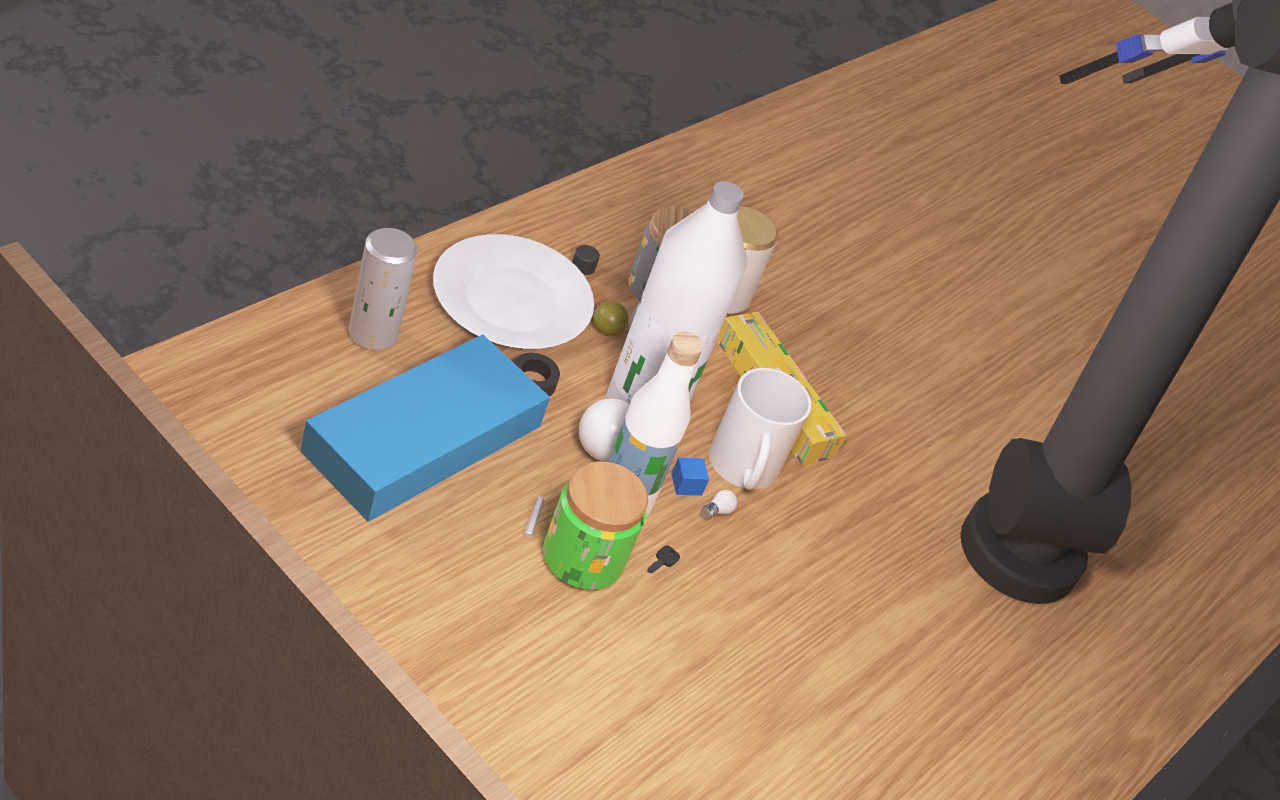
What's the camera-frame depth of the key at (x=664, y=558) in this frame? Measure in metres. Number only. 1.65
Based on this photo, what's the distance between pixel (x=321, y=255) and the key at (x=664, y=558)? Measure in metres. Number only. 1.41
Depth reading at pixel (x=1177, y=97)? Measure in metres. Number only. 2.58
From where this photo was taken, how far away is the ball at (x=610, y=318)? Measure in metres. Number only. 1.83
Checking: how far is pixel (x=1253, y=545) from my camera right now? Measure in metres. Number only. 1.90
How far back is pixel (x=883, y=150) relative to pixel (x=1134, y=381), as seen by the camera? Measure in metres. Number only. 0.68
